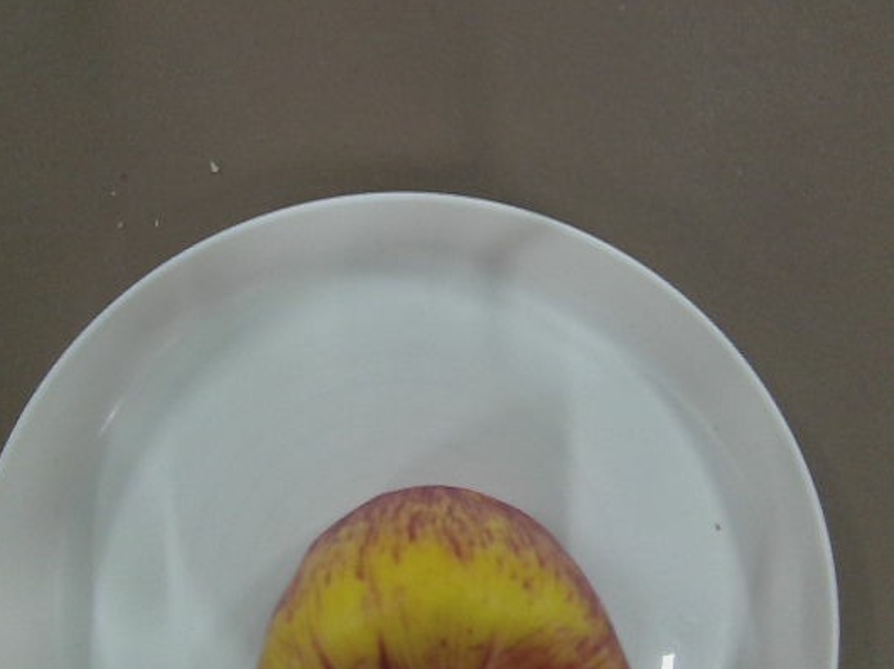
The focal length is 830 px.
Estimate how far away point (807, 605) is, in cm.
17.1
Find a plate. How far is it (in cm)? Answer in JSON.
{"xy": [376, 337], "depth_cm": 17.9}
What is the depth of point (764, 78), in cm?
19.4
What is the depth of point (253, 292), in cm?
17.6
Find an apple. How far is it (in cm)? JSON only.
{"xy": [446, 622], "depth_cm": 12.6}
